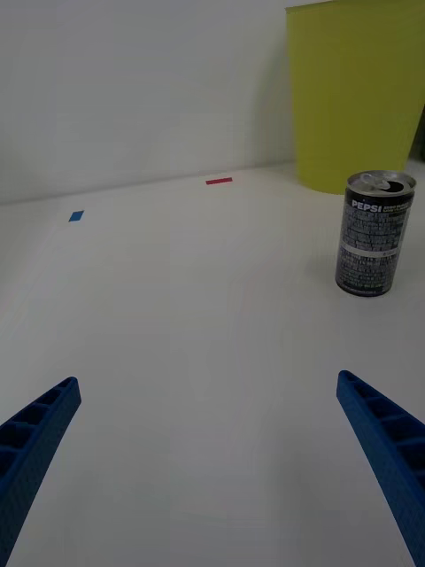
Planning a pinch grasp: is the can narrower than the 0.1 meters finger gap? Write 1 for yes and 0 for no.
Answer:
1
wondering how long the can is
Answer in meters. A rough figure will do. Leave out the unit.
Answer:
0.11
Estimate the distance between the camera and the can. Answer in meters. A rough figure will do. Leave out the unit.
Answer:
0.27
